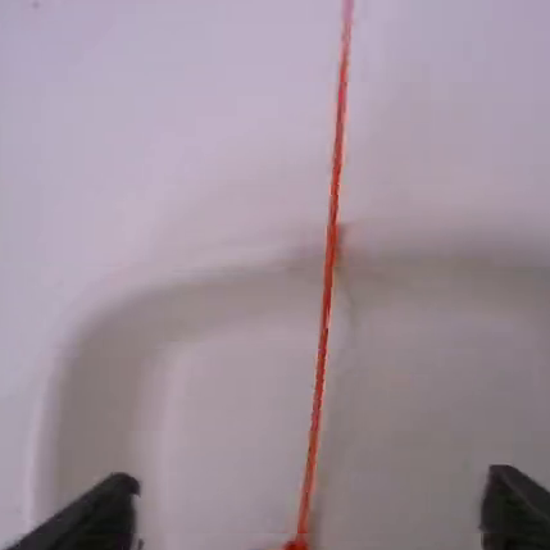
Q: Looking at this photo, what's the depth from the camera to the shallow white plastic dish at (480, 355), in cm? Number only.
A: 16.7
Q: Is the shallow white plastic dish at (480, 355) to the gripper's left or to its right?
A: right
